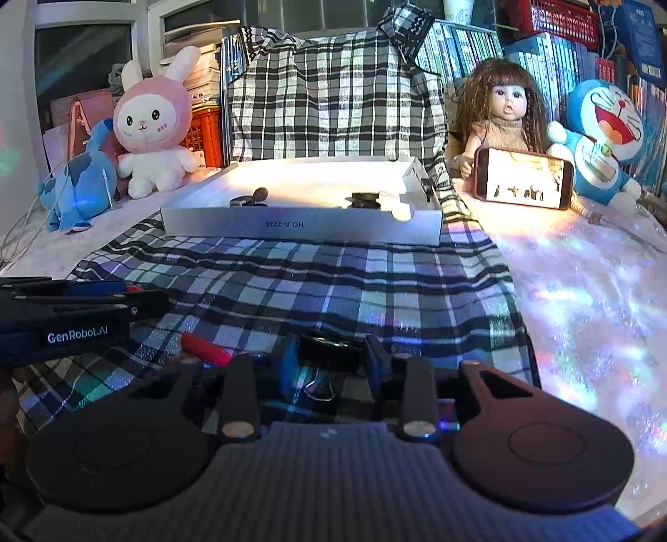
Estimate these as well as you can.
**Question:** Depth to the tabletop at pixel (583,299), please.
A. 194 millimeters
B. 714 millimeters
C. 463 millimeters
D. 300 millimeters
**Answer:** A

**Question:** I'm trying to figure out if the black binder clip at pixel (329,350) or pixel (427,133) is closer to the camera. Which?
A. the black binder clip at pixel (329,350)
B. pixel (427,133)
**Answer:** A

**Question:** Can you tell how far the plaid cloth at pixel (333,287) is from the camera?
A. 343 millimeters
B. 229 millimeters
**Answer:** B

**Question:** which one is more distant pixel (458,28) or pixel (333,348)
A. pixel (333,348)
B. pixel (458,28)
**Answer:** B

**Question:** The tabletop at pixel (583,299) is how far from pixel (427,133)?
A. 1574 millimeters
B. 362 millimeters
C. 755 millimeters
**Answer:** B

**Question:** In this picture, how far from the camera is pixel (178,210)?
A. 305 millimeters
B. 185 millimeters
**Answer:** A

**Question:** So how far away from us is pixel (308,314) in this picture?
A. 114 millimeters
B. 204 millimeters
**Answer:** B

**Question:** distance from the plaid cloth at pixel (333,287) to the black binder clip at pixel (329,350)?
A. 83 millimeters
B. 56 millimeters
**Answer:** A

